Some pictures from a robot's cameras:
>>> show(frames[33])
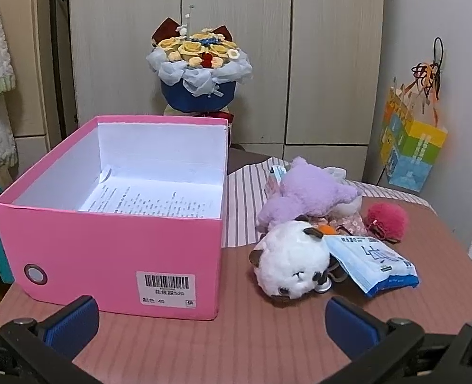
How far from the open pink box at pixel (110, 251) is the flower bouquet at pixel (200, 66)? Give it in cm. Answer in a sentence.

That's roughly 66.0 centimetres.

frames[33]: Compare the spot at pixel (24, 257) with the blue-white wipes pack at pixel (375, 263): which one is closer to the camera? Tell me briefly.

The spot at pixel (24, 257), by the look of it.

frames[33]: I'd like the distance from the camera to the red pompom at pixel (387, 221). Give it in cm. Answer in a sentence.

The depth is 44.0 centimetres.

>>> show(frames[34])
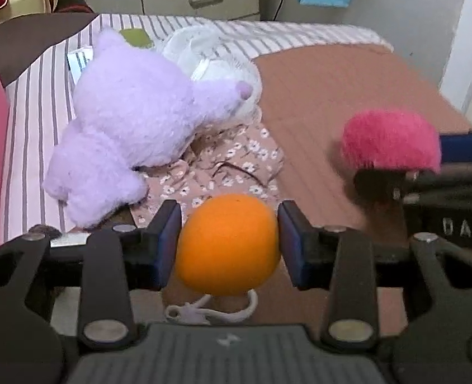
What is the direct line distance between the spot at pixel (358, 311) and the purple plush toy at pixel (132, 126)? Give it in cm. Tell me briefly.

About 16.1 centimetres.

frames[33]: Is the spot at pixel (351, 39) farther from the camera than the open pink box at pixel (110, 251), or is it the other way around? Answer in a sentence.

The spot at pixel (351, 39) is further.

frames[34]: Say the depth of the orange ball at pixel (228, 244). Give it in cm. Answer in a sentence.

I'd estimate 13.5 centimetres.

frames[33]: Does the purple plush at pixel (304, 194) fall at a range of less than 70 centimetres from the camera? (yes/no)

Yes

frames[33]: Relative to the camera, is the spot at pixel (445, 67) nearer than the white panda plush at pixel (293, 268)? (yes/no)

No

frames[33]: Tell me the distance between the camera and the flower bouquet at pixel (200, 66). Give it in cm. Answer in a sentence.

I'd say 82.7 centimetres.

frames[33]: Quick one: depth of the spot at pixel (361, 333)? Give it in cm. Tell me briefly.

Maybe 10.5 centimetres.

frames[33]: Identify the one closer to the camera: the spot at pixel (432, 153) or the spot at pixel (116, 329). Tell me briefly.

Closer: the spot at pixel (116, 329)

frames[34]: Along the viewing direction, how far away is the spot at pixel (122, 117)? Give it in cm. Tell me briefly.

Roughly 20.5 centimetres from the viewpoint.

